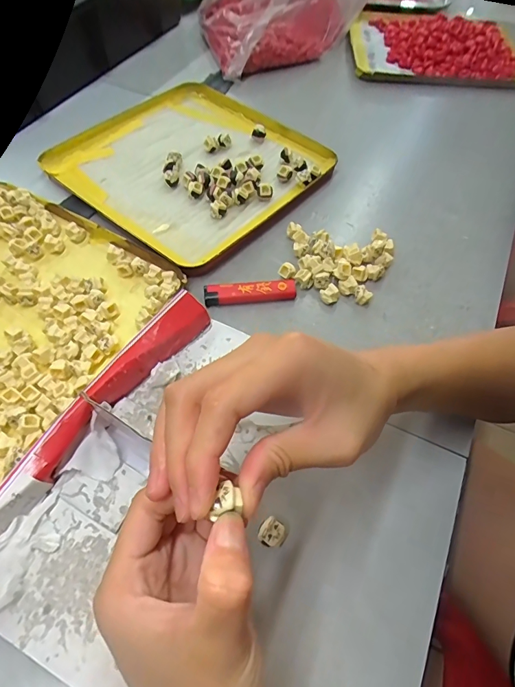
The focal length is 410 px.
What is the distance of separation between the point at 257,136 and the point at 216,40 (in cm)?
21.6

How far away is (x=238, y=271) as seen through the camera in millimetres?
385

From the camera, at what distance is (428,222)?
41.1 centimetres

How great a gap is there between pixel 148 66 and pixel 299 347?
645mm

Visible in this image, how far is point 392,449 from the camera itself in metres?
0.296

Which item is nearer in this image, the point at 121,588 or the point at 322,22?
the point at 121,588

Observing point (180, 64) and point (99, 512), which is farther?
point (180, 64)

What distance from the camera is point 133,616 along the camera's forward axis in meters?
0.163

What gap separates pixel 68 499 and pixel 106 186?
0.311 m

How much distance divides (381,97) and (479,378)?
1.596ft

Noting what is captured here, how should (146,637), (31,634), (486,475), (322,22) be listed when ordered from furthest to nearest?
(322,22) > (486,475) > (31,634) > (146,637)

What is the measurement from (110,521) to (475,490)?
1.034 feet

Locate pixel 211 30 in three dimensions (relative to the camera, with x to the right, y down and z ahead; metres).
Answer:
(-0.064, -0.440, 0.578)

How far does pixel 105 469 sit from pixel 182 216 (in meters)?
0.252

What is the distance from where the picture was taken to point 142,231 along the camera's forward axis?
1.290ft

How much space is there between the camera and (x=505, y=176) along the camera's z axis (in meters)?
0.665

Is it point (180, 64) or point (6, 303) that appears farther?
point (180, 64)

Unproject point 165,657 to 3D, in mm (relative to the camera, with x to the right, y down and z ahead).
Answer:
(-35, 118, 155)

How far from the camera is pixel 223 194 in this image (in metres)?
0.410

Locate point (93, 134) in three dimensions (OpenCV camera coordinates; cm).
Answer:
(-18.4, -23.4, 46.2)

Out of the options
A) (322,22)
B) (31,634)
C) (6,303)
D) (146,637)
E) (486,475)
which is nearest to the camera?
(146,637)

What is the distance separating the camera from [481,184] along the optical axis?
69.4cm

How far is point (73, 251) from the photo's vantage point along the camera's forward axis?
0.380m
